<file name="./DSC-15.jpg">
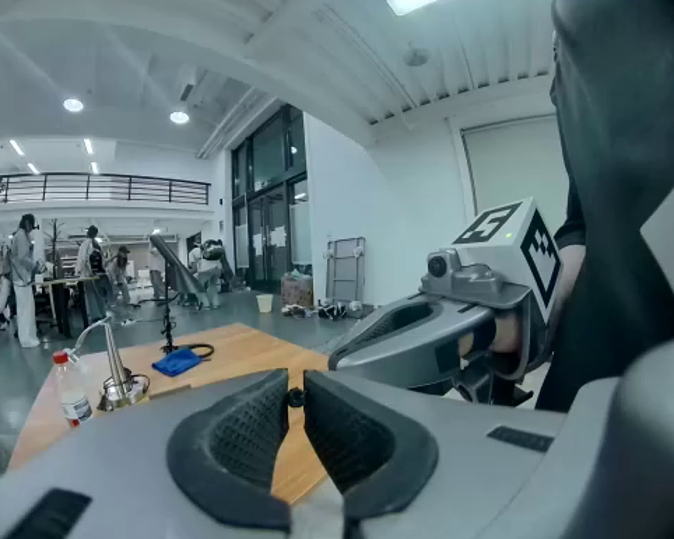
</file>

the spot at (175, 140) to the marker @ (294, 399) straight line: 7.1 m
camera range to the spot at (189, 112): 3.8 m
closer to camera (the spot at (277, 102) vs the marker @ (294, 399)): the marker @ (294, 399)
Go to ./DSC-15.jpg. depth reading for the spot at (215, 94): 3.5 m
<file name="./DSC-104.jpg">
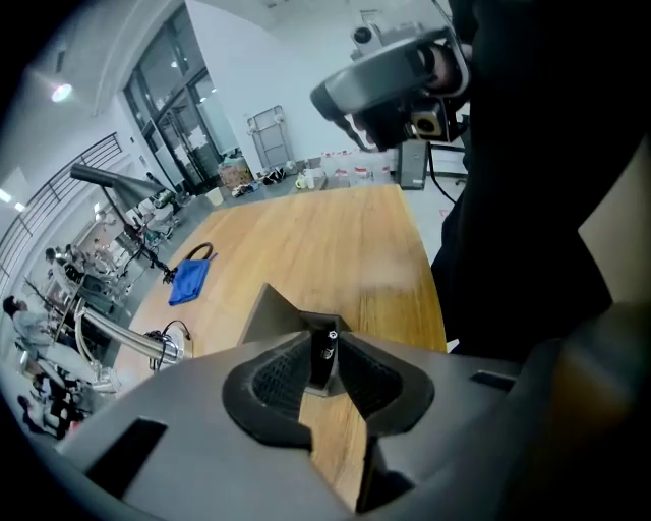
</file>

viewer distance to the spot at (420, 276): 0.3 m
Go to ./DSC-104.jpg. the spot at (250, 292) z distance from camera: 0.3 m
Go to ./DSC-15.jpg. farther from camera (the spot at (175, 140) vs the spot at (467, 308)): the spot at (175, 140)
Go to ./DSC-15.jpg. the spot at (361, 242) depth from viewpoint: 2.9 m
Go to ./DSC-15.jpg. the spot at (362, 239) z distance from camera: 2.9 m
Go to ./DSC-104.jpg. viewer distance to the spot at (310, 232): 0.4 m
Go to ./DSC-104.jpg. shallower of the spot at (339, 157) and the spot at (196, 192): the spot at (339, 157)
